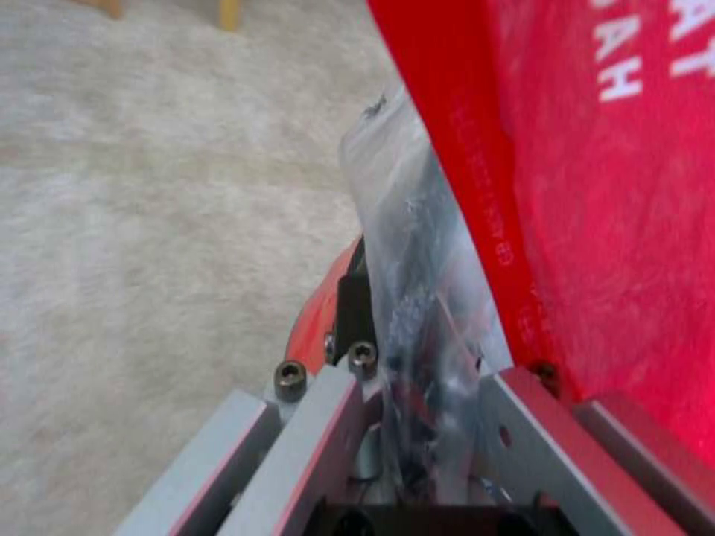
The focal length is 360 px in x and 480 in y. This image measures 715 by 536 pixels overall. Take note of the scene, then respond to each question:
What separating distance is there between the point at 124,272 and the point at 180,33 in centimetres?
35.2

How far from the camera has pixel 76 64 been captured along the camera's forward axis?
0.50 meters

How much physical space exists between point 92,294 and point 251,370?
18.2cm

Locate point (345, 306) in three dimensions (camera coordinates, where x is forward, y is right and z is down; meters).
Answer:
(0.115, -0.003, 0.009)

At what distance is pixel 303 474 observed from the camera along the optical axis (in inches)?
2.54

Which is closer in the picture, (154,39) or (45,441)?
(45,441)

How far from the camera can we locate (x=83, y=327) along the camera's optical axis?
0.37 meters

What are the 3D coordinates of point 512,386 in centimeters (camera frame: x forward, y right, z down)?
(8.3, 3.6, 2.0)

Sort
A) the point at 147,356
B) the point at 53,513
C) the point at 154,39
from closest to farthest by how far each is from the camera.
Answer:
the point at 53,513
the point at 147,356
the point at 154,39

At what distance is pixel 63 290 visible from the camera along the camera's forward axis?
38.2cm

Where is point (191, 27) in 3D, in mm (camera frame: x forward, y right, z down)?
(616, -283, -311)

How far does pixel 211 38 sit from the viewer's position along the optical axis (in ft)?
2.04

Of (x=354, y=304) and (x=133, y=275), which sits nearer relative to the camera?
(x=354, y=304)

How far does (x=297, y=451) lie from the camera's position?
0.07 metres

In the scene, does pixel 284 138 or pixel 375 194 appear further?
pixel 284 138

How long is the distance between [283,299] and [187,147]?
22.5 cm

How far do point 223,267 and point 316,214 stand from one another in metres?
0.15

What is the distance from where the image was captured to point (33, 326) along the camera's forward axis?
0.36 m

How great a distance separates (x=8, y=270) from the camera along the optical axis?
14.61 inches

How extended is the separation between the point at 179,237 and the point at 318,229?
0.18m

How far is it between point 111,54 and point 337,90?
0.36 meters

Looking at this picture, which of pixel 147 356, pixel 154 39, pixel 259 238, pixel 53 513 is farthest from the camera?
pixel 154 39

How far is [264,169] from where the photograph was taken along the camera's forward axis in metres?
0.55
